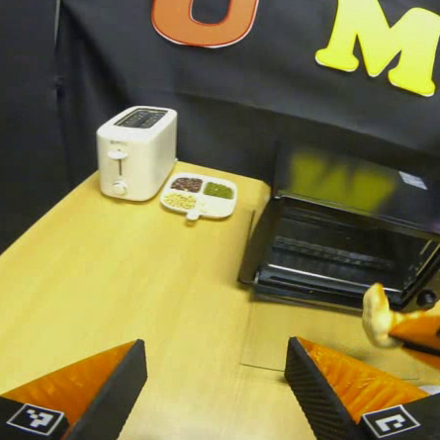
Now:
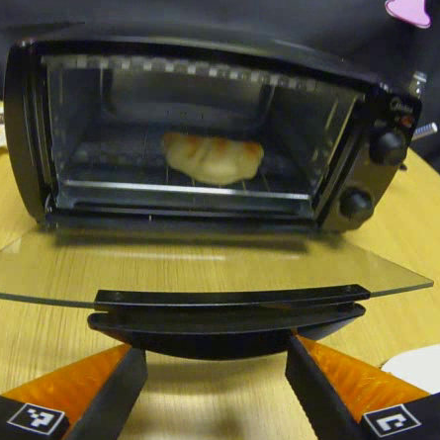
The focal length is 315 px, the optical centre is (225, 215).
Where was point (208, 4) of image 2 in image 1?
[351, 106]
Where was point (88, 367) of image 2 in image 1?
on the gripper
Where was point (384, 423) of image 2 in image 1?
on the gripper
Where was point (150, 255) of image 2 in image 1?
[307, 313]
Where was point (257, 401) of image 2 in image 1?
hidden
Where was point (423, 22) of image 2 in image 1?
out of view
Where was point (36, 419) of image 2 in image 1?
on the gripper
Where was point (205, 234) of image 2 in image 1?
[338, 305]
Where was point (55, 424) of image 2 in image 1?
on the gripper
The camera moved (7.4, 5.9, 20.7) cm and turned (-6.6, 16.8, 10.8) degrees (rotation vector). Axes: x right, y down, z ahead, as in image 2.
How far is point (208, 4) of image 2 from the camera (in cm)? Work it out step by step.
Same point in image 1: (351, 106)
Lens distortion: too large to triangulate
Depth: about 50.6 cm
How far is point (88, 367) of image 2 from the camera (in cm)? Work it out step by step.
Same point in image 1: it moves with the camera, so can't triangulate
Depth: about 10.9 cm
